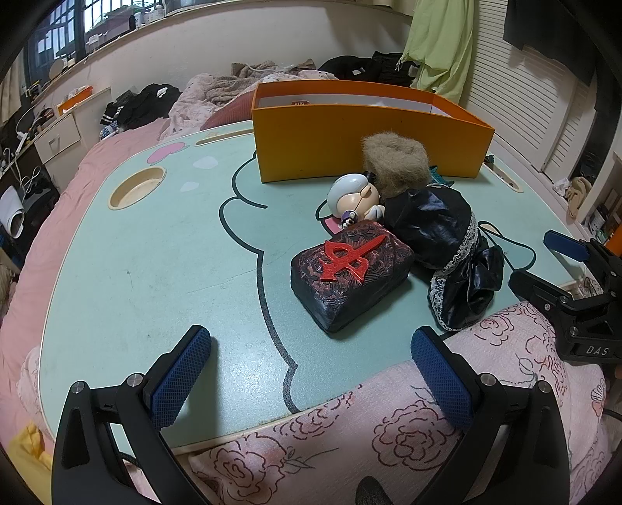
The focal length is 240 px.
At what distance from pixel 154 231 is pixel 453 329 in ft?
0.712

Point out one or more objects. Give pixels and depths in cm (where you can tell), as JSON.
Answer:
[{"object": "orange box", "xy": [362, 144]}, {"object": "red emblem", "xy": [342, 260], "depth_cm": 10.9}, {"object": "teal lap table", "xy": [156, 253], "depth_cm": 14.8}, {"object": "black dress", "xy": [447, 237], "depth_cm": 10.8}, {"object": "small bald figurine", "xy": [354, 196], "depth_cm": 14.1}, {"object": "pink flowered quilt", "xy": [389, 427], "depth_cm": 7.4}]

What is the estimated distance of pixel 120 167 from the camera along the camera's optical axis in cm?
24.7

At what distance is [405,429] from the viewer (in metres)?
0.071

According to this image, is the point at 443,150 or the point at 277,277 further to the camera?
the point at 443,150

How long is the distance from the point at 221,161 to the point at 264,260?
14.8 centimetres

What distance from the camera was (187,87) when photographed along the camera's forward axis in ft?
2.719

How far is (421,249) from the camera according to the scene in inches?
4.71

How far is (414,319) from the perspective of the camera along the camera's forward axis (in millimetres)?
119

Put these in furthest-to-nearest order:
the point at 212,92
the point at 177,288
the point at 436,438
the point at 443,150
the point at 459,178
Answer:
1. the point at 212,92
2. the point at 459,178
3. the point at 443,150
4. the point at 177,288
5. the point at 436,438

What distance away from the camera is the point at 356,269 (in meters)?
0.106

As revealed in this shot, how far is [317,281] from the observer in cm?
10.3

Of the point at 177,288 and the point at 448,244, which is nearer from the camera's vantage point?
the point at 448,244

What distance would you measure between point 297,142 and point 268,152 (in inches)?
0.97

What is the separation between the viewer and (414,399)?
0.081 metres

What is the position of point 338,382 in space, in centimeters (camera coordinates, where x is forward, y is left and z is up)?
(10.0, -1.4, -5.7)

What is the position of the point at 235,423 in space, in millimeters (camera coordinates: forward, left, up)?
(86, 34, -74)

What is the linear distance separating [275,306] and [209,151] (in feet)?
0.716
